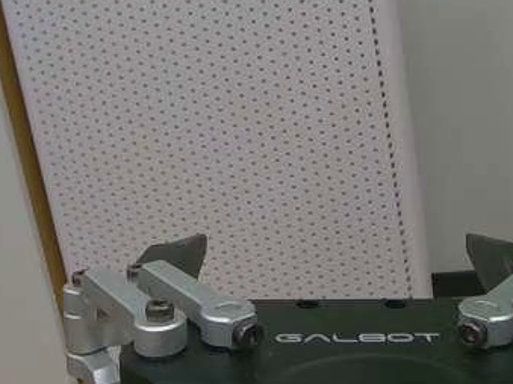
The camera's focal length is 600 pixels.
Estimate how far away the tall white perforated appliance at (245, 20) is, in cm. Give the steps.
Physical span ~ 54.1 cm
Edges: (13, 52), (394, 1)
Span in pixels = sqrt((394 - 13)**2 + (52 - 1)**2) = 384 px
Distance from the camera = focal length * physical span / span in pixels = 600 * 54.1 / 384 = 84.5 cm
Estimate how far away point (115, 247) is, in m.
0.891
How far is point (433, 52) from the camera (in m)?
1.237
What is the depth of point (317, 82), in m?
0.791
